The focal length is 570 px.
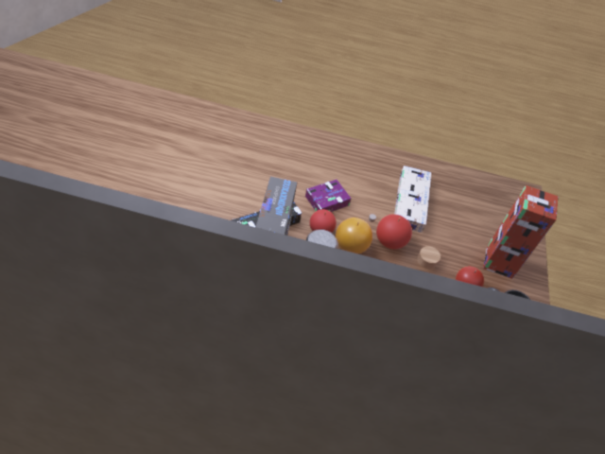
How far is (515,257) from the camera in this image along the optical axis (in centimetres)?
126.5

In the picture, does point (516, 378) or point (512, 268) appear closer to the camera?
point (516, 378)

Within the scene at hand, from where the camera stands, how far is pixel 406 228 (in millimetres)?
1281

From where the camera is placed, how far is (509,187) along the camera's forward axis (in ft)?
4.967

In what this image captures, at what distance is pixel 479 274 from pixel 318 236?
37.6cm

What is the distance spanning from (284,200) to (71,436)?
2.228 ft

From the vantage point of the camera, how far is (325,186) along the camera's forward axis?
138.6 centimetres

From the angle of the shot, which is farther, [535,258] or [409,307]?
[535,258]

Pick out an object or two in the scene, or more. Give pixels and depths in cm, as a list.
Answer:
- cylinder (428,257): 129.5 cm
- box (521,232): 120.6 cm

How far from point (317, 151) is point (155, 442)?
0.808m

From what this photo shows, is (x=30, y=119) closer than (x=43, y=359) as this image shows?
No

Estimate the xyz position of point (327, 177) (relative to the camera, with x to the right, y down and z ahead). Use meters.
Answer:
(0.064, -0.127, 1.448)

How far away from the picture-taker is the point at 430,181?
1.490m

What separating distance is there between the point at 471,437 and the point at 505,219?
641 mm

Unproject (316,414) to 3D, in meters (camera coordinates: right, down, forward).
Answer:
(0.020, 0.273, 0.822)

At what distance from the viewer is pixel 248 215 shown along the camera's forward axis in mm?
1287

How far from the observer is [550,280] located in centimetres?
251.0

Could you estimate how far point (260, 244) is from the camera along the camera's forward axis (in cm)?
54.9
